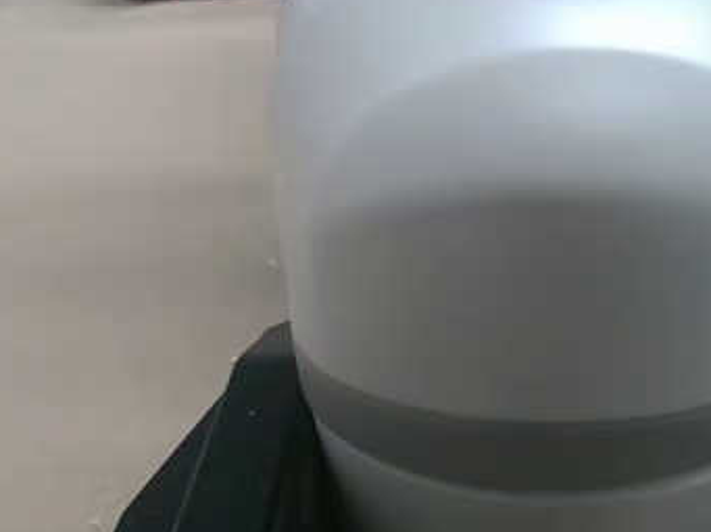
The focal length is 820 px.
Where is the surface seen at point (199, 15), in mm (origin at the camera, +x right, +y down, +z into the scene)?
(-66, -109, 370)

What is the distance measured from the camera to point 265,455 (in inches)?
2.60

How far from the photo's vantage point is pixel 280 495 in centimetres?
6.3

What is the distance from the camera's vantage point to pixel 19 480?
16.4cm

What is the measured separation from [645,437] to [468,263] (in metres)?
0.02

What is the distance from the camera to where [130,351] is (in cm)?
19.1

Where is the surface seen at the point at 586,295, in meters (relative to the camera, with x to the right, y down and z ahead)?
(0.015, 0.002, 0.052)

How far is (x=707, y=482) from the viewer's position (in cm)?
5.9

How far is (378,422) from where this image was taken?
0.201 ft

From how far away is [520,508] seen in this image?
0.193ft

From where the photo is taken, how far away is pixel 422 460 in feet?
0.20

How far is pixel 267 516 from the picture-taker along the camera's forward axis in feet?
0.20

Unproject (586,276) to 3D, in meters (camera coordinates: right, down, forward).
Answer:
(0.015, 0.001, 0.052)
